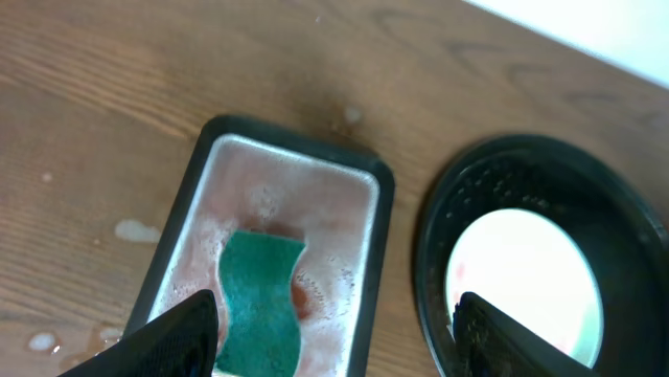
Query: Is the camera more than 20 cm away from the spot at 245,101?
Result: Yes.
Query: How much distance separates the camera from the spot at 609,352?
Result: 37.5 cm.
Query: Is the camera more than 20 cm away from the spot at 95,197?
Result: Yes.
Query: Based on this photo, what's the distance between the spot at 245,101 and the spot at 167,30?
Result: 11.7 cm.
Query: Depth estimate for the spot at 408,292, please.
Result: 34.6 cm.
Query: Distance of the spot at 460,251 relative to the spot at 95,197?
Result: 36.2 cm.
